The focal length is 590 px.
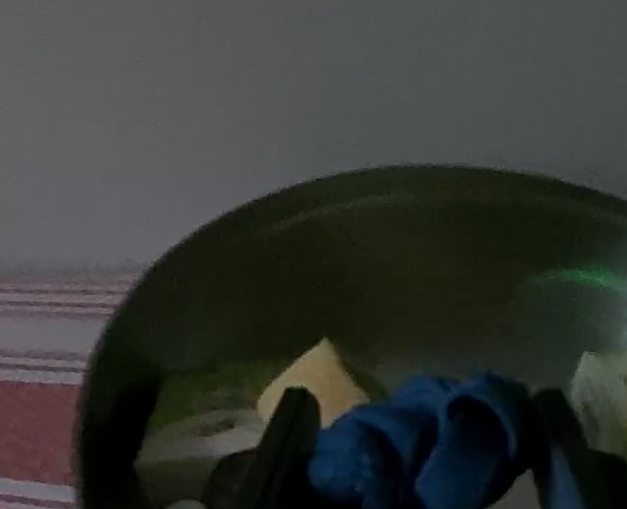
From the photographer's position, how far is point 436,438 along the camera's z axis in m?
0.102

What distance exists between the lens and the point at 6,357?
30.7 cm

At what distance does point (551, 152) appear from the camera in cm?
30.6

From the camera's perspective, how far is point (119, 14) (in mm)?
267

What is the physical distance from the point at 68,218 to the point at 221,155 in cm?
11.1

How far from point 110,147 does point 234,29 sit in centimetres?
9.9

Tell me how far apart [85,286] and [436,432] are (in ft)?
1.010

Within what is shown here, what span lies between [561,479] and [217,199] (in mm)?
273

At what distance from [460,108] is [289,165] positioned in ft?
0.322

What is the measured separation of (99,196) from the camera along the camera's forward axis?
333 millimetres

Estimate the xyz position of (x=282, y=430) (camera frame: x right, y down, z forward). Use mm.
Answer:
(-6, 32, 105)

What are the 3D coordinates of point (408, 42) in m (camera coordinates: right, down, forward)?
(0.044, -0.106, 0.273)

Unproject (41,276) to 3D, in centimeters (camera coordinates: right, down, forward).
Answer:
(-18.7, 1.5, 36.7)

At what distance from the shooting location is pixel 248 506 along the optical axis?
0.285ft

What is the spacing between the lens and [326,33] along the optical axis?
27.3 cm

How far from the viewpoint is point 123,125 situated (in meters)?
0.306

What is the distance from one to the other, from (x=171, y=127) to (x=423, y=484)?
255 mm

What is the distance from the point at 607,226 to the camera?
0.241 m
